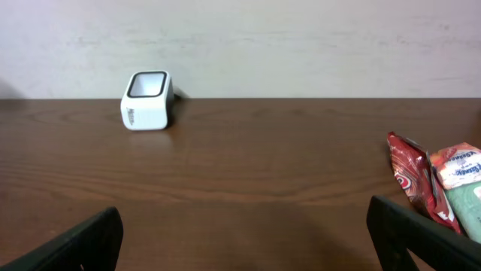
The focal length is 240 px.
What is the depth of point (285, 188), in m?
0.343
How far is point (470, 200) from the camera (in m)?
0.269
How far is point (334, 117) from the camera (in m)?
0.517
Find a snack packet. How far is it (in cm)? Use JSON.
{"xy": [415, 176], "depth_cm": 33.0}
